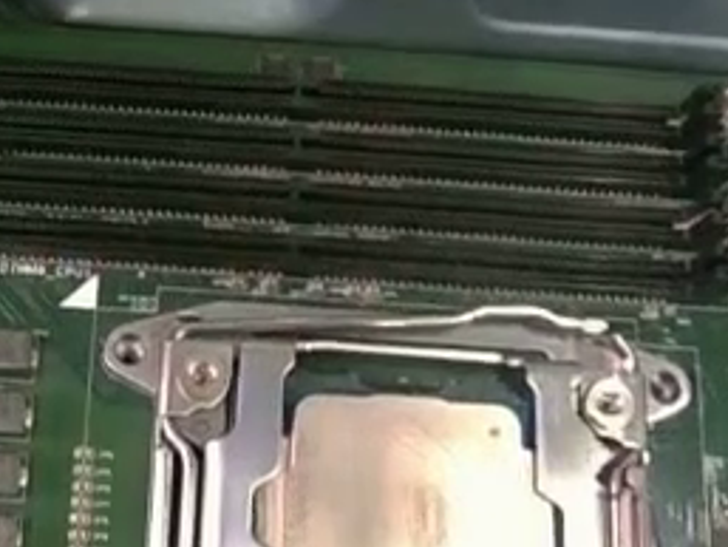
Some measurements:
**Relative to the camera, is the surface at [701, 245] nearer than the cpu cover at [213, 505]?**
nope

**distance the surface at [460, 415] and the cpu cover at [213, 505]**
about 4.4 cm

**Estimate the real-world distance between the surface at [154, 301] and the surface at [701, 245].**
about 9.7 cm

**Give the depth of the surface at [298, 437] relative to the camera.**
about 18.5 cm

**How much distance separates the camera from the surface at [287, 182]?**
about 20.3 cm

